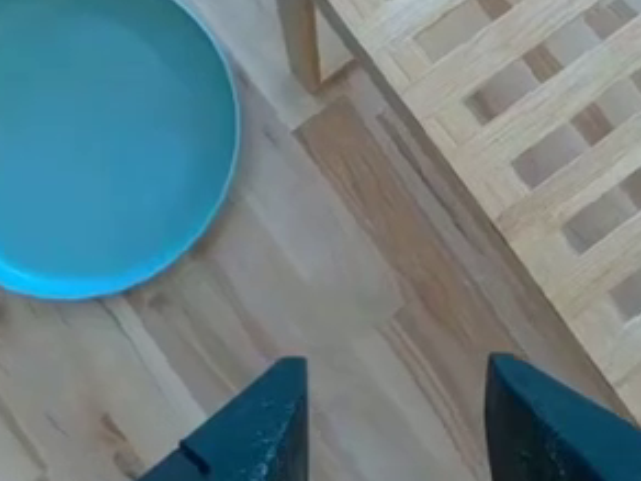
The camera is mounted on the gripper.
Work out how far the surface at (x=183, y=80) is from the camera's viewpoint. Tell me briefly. The surface at (x=183, y=80) is at a depth of 41 centimeters.
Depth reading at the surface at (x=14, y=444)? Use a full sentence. As far as I can tell, the surface at (x=14, y=444) is 40 centimeters from the camera.
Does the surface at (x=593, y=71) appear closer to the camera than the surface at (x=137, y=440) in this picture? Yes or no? Yes
